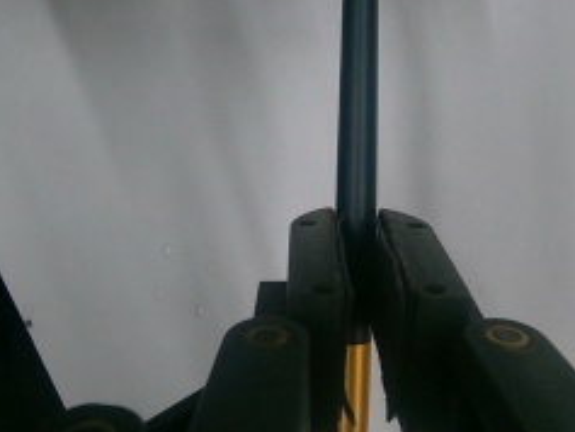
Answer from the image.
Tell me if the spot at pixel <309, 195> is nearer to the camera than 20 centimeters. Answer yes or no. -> yes
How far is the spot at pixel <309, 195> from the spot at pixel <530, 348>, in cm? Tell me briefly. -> Best guess: 10.5 centimeters.
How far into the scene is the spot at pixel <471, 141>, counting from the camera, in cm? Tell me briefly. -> It's roughly 16.1 centimeters from the lens.
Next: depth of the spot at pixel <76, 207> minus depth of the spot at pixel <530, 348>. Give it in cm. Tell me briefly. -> Roughly 10.3 centimeters farther from the camera.
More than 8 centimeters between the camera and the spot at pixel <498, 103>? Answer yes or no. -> yes
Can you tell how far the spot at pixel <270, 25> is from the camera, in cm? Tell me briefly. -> About 15.8 centimeters from the camera.
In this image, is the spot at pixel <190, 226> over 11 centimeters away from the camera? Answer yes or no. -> yes
